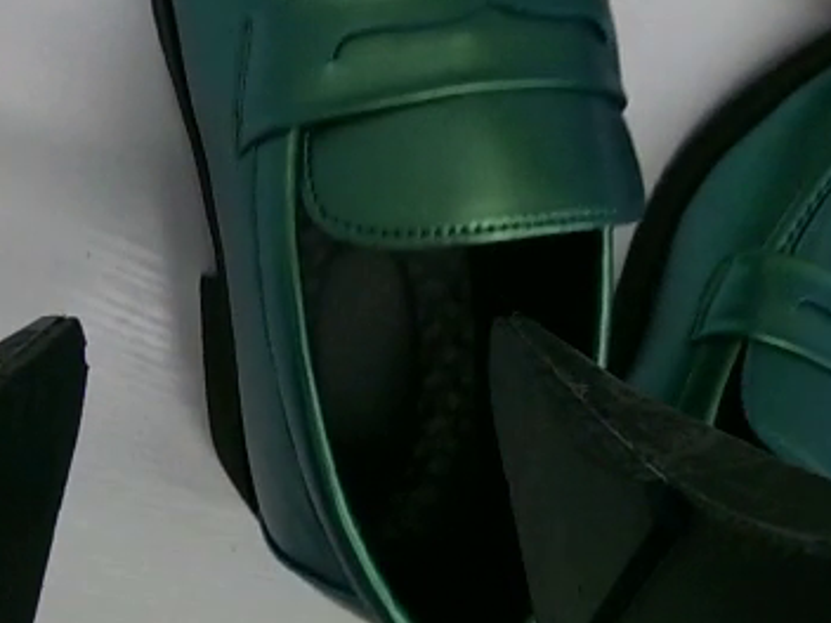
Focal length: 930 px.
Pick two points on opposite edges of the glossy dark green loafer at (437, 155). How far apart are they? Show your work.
True span ≈ 9.7 cm
Endpoints: (204, 188), (623, 130)
Span in pixels = √((623 − 204)² + (188 − 130)²) = 423 px
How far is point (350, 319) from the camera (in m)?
0.260
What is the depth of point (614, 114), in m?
0.208
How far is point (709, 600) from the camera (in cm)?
7.0
